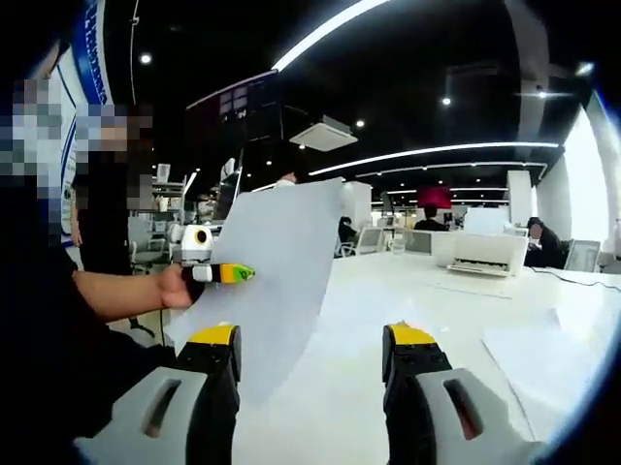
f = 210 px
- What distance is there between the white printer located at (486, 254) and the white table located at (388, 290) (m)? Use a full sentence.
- The white printer located at (486, 254) and the white table located at (388, 290) are 0.486 m apart.
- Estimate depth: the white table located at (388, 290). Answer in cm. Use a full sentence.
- The camera sees the white table located at (388, 290) at a depth of 46.5 cm.
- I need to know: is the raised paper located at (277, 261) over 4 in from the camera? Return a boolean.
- true
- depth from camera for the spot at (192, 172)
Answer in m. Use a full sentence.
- In camera coordinates, the spot at (192, 172) has a depth of 4.584 m.
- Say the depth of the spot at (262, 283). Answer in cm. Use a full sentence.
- Relative to the camera, the spot at (262, 283) sits at a depth of 26.1 cm.
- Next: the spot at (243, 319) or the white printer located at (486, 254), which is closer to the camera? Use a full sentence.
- In this photo, of the spot at (243, 319) and the white printer located at (486, 254), the one closer to the camera is the spot at (243, 319).
